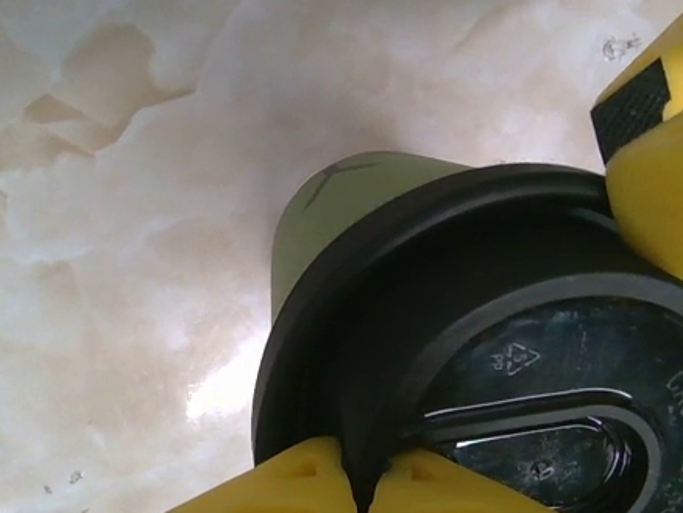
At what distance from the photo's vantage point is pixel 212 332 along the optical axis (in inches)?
7.96

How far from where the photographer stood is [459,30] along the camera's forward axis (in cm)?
18.7

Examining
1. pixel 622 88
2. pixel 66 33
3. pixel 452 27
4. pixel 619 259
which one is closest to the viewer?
pixel 619 259

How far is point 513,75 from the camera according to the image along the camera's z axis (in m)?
0.195

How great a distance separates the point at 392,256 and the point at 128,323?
0.438ft

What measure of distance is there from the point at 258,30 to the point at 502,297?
5.07 inches

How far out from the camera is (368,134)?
19.2 centimetres

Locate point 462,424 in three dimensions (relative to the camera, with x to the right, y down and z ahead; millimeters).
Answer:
(17, 24, 86)

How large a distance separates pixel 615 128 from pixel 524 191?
0.150ft

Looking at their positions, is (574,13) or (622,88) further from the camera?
(574,13)

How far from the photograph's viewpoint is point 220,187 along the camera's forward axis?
7.40 inches

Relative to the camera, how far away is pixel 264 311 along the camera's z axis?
204 mm

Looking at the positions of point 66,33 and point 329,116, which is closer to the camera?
point 66,33

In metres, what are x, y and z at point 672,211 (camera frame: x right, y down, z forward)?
(0.043, -0.006, 0.077)

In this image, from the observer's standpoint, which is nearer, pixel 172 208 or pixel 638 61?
pixel 638 61

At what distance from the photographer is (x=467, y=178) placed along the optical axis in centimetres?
8.9

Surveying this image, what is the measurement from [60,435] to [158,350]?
0.142 feet

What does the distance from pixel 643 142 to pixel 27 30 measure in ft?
0.514

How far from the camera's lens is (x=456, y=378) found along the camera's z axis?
0.084 metres

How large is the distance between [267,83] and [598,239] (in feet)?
0.400

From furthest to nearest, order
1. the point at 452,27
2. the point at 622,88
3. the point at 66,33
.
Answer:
the point at 452,27 → the point at 66,33 → the point at 622,88

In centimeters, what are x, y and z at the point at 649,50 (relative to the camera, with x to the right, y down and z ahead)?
(6.1, -4.1, 11.9)

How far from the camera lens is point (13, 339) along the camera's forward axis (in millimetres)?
190
